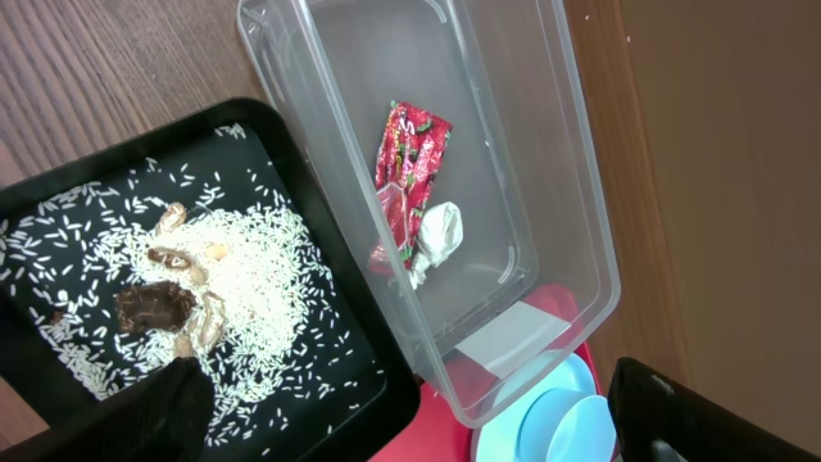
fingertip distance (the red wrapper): 26 centimeters
